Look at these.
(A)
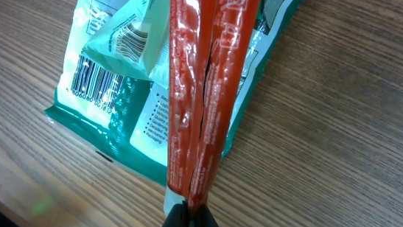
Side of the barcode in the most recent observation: left.
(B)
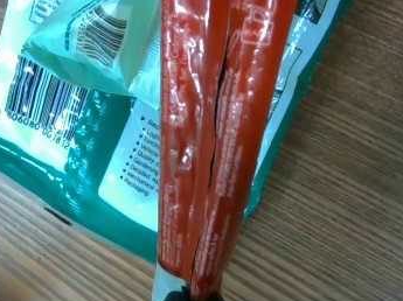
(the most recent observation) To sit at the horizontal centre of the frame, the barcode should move right.
